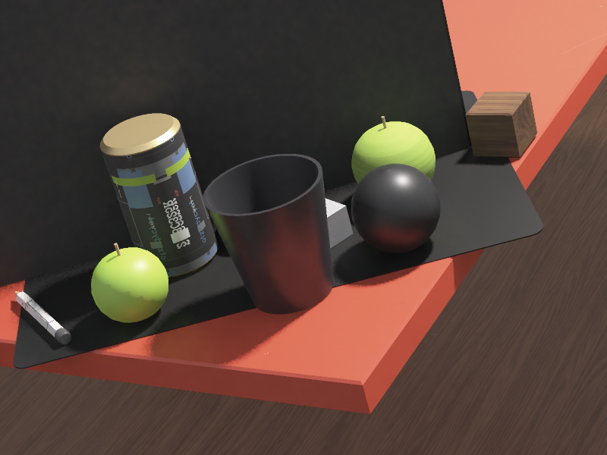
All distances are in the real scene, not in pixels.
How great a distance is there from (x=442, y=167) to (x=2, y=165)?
0.37 metres

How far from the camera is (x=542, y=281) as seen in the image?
101.92 inches

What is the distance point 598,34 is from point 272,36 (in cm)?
38.1

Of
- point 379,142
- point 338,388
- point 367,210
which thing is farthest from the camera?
point 379,142

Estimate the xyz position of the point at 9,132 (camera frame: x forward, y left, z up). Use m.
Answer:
(1.180, 0.240, 0.078)

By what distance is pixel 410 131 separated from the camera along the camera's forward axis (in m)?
1.17

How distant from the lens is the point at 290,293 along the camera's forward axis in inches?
42.48

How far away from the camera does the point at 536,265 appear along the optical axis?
104.02 inches

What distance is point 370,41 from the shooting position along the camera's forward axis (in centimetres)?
119.5

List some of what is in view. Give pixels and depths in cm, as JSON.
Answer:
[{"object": "ball", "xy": [395, 208], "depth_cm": 108.5}, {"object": "can", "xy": [159, 192], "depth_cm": 113.8}]

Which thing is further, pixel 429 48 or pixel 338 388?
pixel 429 48

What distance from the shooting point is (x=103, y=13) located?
114.8cm

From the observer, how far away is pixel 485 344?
2464 millimetres

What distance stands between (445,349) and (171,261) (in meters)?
1.37

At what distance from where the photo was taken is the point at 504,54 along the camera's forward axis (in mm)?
1410

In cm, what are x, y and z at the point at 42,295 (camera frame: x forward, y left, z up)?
(120.9, 21.8, -5.7)

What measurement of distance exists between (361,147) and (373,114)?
58 millimetres
